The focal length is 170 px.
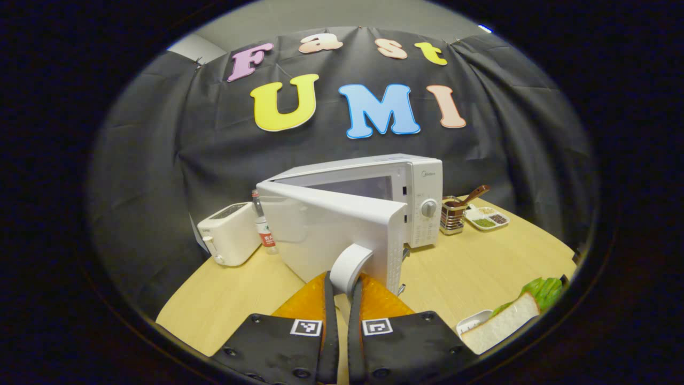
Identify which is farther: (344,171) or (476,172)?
(476,172)

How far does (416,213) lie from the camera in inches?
15.22

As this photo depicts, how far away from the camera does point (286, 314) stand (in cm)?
7.3

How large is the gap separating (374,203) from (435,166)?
296mm

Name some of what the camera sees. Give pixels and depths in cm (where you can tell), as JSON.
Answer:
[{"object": "white toaster", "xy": [226, 232], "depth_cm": 41.3}, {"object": "white plate", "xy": [473, 322]}, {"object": "sandwich", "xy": [513, 321]}, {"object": "wire utensil holder", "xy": [452, 216]}, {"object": "wooden table", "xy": [481, 268]}, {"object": "microwave oven", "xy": [411, 187], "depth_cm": 36.6}]

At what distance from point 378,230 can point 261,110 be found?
0.824m

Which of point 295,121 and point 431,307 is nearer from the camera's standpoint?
point 431,307

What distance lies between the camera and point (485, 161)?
717mm

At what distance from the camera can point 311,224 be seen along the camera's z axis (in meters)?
0.185

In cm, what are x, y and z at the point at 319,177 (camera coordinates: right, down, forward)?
(-4.9, -4.4, 36.7)

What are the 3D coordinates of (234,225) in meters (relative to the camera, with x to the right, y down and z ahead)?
(-0.335, 0.108, 0.454)

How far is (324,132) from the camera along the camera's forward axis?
2.295 feet

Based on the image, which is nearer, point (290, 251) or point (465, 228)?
point (290, 251)

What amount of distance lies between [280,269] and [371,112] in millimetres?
786

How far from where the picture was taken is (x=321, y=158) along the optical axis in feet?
2.384

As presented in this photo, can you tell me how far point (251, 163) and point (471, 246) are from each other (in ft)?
3.014

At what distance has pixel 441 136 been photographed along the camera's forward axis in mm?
710

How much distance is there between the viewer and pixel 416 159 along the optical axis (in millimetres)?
370
